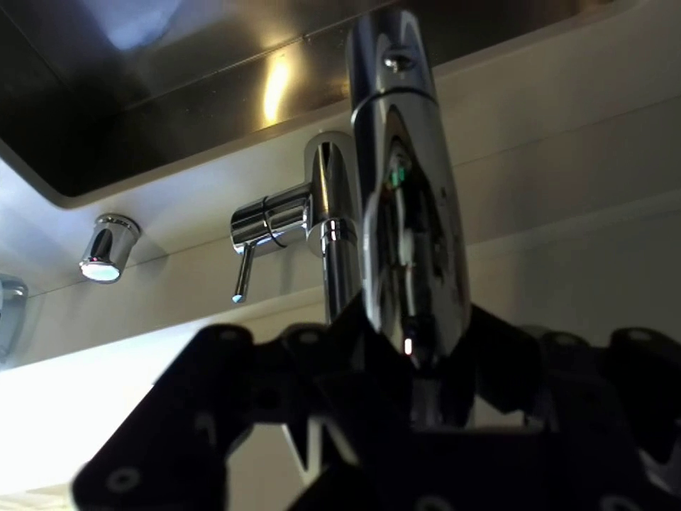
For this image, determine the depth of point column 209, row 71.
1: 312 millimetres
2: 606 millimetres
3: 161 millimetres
2
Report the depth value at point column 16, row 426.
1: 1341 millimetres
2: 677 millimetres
2
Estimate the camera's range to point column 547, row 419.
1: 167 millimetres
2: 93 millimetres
2
